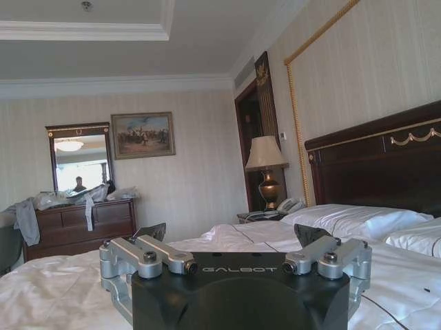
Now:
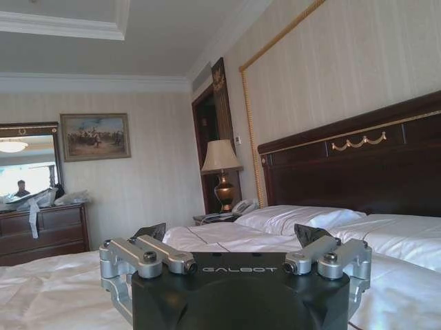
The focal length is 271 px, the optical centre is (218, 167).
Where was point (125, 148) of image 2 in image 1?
[170, 146]
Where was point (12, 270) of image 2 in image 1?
[72, 259]
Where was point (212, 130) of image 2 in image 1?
[256, 126]
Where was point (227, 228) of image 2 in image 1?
[272, 227]
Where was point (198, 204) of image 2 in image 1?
[241, 201]
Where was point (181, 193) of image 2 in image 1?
[224, 190]
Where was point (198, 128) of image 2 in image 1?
[241, 124]
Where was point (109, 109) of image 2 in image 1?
[155, 108]
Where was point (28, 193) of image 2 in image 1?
[85, 188]
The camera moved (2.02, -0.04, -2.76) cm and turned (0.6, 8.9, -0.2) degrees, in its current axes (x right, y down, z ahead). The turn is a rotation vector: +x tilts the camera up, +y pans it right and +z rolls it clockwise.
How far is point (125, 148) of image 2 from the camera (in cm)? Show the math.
Match in image 1: (170, 146)
Lens distortion: small
Without the rotation = (170, 146) rotated by (-0.6, -8.9, 0.2) degrees = (125, 148)
Shift in x = 125 − 125 = 0 px, too small to triangulate
Estimated depth ≈ 362.5 cm
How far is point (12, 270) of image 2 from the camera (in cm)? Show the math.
Match in image 1: (72, 259)
Lens distortion: small
Without the rotation = (72, 259) rotated by (-0.6, -8.9, 0.2) degrees = (11, 271)
Shift in x = 11 − 12 = -1 px, too small to triangulate
Estimated depth ≈ 142.1 cm
